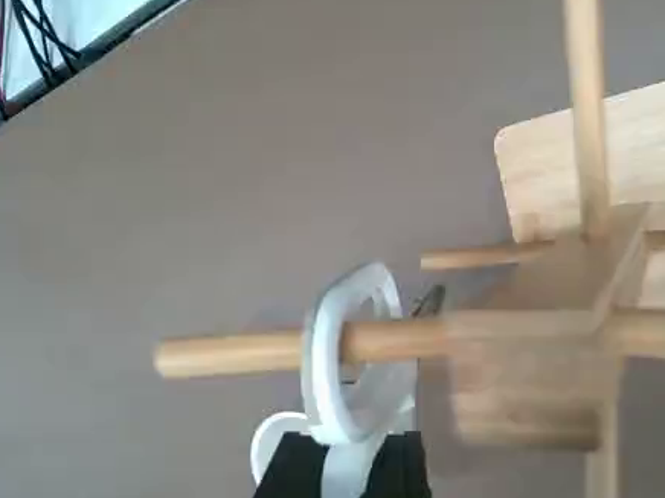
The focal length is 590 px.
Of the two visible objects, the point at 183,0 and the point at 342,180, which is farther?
the point at 183,0

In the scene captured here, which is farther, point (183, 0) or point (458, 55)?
point (183, 0)

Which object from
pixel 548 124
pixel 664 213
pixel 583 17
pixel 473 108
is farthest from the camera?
pixel 473 108

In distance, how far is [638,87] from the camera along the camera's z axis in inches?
14.70

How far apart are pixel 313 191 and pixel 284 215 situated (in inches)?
1.48

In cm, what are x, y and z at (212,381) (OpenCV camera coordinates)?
(-11.9, 13.4, 60.0)

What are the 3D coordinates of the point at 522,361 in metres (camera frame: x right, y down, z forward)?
(0.032, 0.019, 0.096)

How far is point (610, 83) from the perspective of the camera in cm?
38.3

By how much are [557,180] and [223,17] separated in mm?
329

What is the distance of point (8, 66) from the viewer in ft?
2.352

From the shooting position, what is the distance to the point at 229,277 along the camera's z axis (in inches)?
22.55

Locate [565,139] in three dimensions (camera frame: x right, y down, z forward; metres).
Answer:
(0.158, -0.075, 0.390)

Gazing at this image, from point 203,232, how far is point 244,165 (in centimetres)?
8.2

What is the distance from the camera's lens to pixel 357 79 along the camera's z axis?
48.0cm

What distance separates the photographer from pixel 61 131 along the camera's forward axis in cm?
67.2

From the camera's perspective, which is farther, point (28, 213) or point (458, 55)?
point (28, 213)

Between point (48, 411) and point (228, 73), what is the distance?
1.583 ft

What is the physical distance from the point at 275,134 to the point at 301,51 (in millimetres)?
74

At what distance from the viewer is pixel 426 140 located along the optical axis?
456 mm

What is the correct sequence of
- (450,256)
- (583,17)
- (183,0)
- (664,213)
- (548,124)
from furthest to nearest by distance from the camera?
(183,0) > (548,124) > (664,213) > (450,256) > (583,17)

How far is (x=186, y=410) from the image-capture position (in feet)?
2.047

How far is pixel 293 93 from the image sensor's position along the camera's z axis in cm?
51.3

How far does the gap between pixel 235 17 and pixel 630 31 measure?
32.7cm
